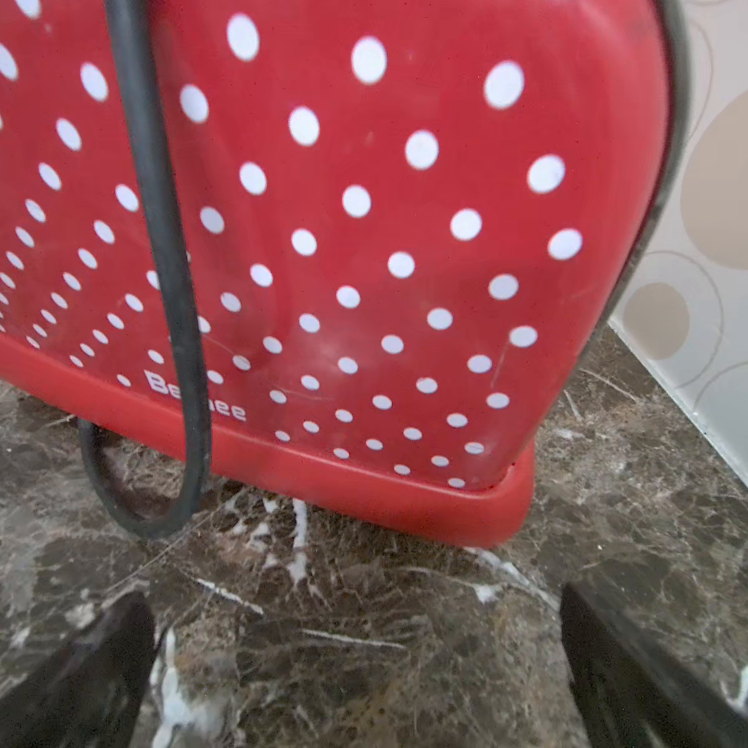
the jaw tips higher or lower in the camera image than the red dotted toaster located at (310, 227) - lower
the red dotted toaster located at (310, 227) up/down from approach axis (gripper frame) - 7.2 cm up
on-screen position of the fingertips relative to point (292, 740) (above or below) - above
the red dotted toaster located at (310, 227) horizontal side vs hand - left
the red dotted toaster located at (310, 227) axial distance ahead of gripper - 3.9 cm
